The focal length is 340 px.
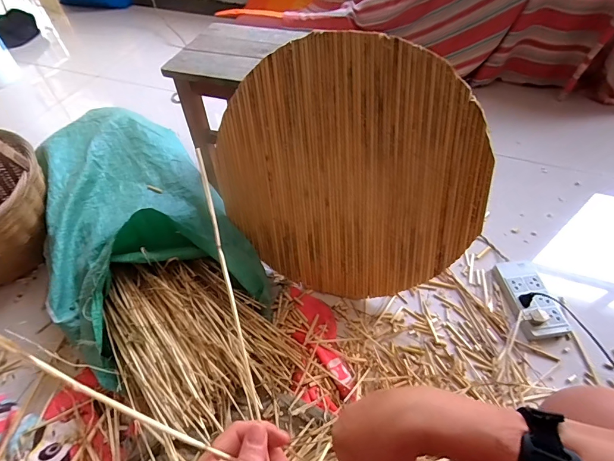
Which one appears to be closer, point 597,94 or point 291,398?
point 291,398

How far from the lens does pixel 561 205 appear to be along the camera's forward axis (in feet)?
3.715

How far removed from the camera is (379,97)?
619mm

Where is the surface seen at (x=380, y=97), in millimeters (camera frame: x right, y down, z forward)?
(132, -239, 618)

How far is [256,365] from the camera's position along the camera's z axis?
2.290 ft

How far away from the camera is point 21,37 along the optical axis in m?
1.838

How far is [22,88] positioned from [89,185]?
1223mm

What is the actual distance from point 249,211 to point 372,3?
1213 millimetres

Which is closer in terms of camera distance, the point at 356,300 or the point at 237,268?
the point at 237,268

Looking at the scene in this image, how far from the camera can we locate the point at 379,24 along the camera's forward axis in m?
1.511

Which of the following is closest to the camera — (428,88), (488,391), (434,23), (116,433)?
(428,88)

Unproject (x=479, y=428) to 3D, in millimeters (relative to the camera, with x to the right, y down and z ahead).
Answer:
(129, 148, 258)

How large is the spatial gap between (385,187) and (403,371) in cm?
41.3

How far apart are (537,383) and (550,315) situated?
0.555 ft

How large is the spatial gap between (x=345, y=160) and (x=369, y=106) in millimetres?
114

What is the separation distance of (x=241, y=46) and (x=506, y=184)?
2.932 ft

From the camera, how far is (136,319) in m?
0.724

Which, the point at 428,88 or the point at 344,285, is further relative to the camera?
the point at 344,285

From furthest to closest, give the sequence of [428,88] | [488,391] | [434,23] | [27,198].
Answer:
[434,23] > [27,198] > [488,391] > [428,88]

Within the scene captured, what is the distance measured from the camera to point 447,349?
2.630 ft

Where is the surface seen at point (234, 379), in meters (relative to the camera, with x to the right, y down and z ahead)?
(-0.142, 0.294, 0.678)

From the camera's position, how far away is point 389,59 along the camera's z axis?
0.584 metres

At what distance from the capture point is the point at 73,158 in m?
0.959
